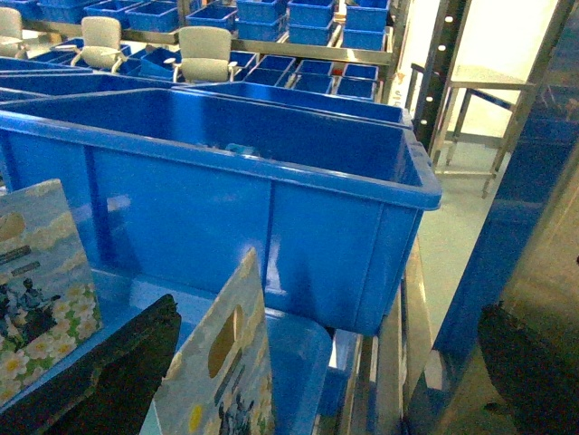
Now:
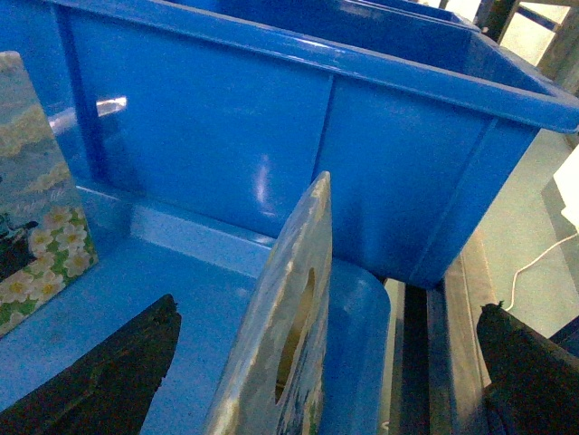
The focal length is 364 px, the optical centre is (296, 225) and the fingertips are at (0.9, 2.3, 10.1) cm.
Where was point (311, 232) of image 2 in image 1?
[236, 282]
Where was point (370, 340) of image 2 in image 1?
[313, 374]
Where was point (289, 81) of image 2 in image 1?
[242, 185]
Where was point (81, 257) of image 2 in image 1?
[90, 323]
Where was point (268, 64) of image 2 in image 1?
[227, 175]
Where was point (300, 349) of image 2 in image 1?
[234, 356]
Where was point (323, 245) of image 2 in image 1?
[250, 292]
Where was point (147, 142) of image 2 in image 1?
[144, 231]
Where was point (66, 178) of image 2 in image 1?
[83, 262]
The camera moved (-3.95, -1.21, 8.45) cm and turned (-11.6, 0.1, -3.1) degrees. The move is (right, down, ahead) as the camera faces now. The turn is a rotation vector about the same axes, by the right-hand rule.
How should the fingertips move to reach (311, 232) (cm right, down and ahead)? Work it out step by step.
In image 1: (236, 282)
Lens distortion: small
Corrected for the turn = (236, 282) rotated by (11.6, -0.1, 3.1) degrees = (235, 205)
Parallax in x = 235 - 311 = -76 px
Pixels from centre = 235 - 296 = -61 px
Depth = (focal length × move right - pixels from centre × move ahead) / parallax = (364 × (-3.95) - (-61) × 8.45) / (-76) = (-1437.8 - (-515.45)) / (-76) = -922.35 / (-76) = 12.1 cm
Right of the camera = (x - centre x) × depth / focal length = (311 - 296) × 12.1 / 364 = 0.5 cm
Down from the camera = (y - centre y) × depth / focal length = (232 - 225) × 12.1 / 364 = 0.2 cm
From the fingertips = (right, down, depth) - fingertips = (0.5, 0.2, 12.1) - (0.9, 2.3, 10.1) = (-0.4, -2.1, 2.0) cm
Between the fingers? no
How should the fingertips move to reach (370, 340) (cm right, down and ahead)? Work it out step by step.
In image 1: (313, 374)
Lens distortion: small
Corrected for the turn = (313, 374) rotated by (11.6, -0.1, 3.1) degrees = (306, 294)
Parallax in x = 306 - 370 = -64 px
Pixels from centre = 306 - 296 = 10 px
Depth = (focal length × move right - pixels from centre × move ahead) / parallax = (364 × (-3.95) - 10 × 8.45) / (-64) = (-1437.8 - 84.5) / (-64) = -1522.3 / (-64) = 23.8 cm
Right of the camera = (x - centre x) × depth / focal length = (370 - 296) × 23.8 / 364 = 4.8 cm
Down from the camera = (y - centre y) × depth / focal length = (340 - 225) × 23.8 / 364 = 7.5 cm
From the fingertips = (right, down, depth) - fingertips = (4.8, 7.5, 23.8) - (0.9, 2.3, 10.1) = (3.9, 5.2, 13.7) cm
Between the fingers? no
